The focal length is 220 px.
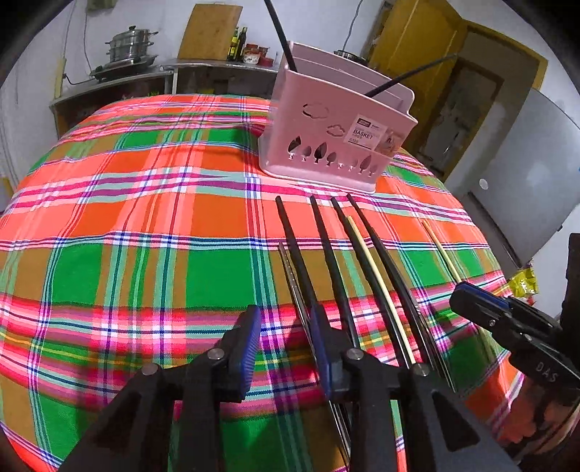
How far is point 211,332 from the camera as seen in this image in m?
0.114

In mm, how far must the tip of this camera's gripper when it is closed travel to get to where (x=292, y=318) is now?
6

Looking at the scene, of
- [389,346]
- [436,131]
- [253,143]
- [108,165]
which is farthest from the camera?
[436,131]

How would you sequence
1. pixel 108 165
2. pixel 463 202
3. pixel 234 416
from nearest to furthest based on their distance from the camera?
pixel 234 416 → pixel 108 165 → pixel 463 202

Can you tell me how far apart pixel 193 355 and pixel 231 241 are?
8.2cm

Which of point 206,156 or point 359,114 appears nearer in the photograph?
point 359,114

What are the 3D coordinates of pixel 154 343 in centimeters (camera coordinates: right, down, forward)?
(-7.3, 4.9, 10.0)

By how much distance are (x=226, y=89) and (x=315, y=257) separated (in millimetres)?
1488

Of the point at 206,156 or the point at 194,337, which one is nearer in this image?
the point at 194,337

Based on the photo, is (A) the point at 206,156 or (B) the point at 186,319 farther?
(A) the point at 206,156

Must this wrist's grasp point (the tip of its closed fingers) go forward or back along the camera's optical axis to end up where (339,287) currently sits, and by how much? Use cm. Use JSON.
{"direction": "forward", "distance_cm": 2.2}

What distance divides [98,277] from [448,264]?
0.329 m

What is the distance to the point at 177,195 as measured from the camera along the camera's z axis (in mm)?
164

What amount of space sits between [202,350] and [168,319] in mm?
27

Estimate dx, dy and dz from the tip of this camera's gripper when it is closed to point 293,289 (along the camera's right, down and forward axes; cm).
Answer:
(0.4, -1.2, 1.4)

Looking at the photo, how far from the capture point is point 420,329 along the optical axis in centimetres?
14.9

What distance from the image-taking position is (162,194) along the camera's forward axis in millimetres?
160

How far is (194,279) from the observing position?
13.0 cm

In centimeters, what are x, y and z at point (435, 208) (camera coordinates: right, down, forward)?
(23.4, -7.2, 29.1)

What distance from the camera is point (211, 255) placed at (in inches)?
5.64

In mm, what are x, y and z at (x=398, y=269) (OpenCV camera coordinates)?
(98, 14, 180)

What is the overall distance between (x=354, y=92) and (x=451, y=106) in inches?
154.56

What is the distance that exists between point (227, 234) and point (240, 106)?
1.138ft

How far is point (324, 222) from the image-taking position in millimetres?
193

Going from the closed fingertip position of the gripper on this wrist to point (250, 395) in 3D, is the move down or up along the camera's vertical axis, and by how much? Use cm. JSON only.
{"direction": "down", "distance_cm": 3.9}

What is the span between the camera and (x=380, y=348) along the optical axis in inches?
5.24

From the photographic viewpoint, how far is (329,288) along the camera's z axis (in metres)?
0.153
